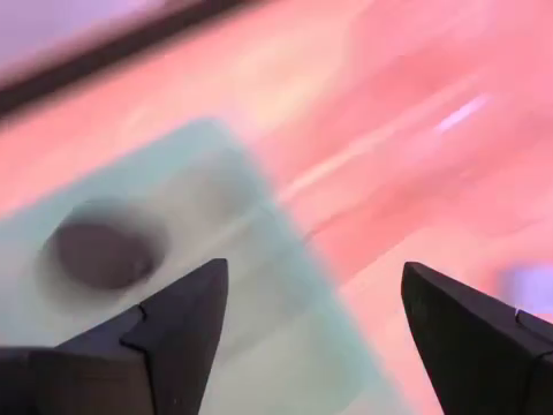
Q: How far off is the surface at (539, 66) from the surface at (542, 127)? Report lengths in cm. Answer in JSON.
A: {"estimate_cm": 7.0}
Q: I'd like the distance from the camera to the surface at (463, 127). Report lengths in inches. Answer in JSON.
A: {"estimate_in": 14.3}
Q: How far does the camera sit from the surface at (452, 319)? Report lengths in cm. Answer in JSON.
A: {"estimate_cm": 7.9}
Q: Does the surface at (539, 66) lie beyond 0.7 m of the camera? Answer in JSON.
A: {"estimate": false}
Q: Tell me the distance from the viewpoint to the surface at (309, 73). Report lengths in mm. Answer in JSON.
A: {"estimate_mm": 334}
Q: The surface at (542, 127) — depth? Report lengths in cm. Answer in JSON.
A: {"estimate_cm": 38.4}
